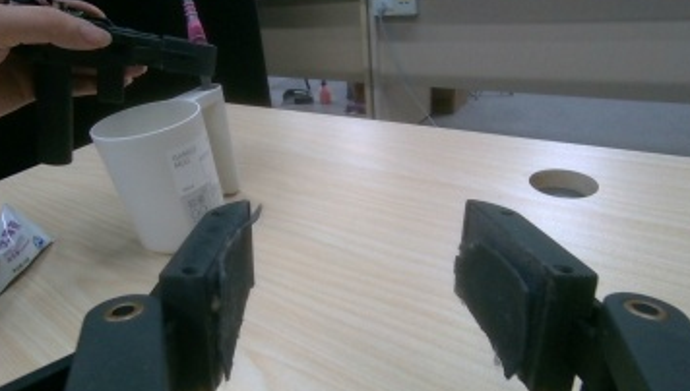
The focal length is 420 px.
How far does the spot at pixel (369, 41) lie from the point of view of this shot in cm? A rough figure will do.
170 cm
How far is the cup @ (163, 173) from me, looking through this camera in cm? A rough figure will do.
27 cm
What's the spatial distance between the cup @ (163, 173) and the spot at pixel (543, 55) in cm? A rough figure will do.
146 cm
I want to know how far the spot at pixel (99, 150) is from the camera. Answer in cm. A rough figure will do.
27 cm
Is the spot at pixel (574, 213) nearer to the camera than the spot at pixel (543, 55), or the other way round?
the spot at pixel (574, 213)
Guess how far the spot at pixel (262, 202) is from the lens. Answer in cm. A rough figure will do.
37 cm
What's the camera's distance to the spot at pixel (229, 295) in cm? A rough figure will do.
8 cm
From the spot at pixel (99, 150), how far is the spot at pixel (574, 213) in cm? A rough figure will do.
34 cm
